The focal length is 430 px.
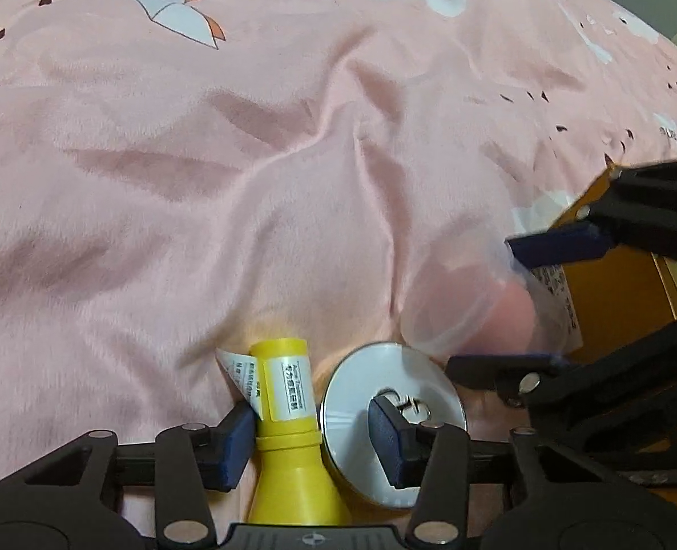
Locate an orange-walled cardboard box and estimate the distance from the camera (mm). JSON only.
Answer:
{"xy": [613, 291], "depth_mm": 189}

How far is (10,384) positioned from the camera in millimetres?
81

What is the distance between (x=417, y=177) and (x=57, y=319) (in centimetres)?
17.9

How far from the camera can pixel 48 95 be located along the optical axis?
0.134 m

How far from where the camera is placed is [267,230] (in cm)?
16.8

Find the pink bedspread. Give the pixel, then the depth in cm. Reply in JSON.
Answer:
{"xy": [196, 182], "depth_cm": 16.6}

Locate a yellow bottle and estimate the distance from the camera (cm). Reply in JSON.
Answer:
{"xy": [290, 428], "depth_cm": 13.2}

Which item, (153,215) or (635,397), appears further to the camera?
(153,215)

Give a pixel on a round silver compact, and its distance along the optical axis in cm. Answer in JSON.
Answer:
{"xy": [351, 401], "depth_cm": 15.4}

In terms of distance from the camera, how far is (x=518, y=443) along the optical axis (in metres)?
0.089

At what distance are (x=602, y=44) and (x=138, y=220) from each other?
0.836m

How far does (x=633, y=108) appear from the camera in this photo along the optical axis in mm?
480

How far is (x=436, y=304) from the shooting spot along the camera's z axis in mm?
181

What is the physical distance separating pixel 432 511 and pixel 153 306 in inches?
4.16

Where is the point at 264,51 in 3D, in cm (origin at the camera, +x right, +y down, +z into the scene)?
(-4.2, -13.4, 22.5)

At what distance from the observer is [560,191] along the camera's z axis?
272 mm

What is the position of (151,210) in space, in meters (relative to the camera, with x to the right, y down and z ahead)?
(-0.069, -0.025, 0.146)

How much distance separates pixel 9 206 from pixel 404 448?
0.438ft

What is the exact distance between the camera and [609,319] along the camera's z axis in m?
0.192

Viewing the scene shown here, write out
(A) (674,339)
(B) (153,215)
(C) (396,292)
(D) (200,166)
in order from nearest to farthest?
(A) (674,339)
(B) (153,215)
(D) (200,166)
(C) (396,292)

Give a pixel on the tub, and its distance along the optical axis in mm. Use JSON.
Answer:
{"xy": [470, 303], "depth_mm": 164}

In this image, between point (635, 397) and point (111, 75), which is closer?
point (635, 397)
